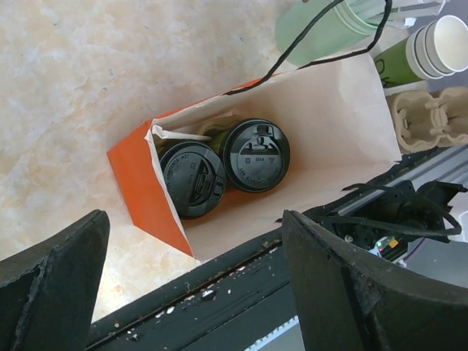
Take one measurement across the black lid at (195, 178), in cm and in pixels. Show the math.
Real span ≈ 8.3 cm
Edges: (180, 142), (209, 211)
Span in the image = √((209 - 180)² + (211 - 142)²) = 75 px
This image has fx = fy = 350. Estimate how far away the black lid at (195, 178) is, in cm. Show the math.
Distance = focal length × real span / span in the image = 350 × 8.3 / 75 = 38.7 cm
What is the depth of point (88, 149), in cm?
48.7
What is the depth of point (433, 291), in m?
0.064
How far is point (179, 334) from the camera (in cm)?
50.8
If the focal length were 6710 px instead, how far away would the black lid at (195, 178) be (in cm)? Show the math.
Distance = focal length × real span / span in the image = 6710 × 8.3 / 75 = 742.6 cm
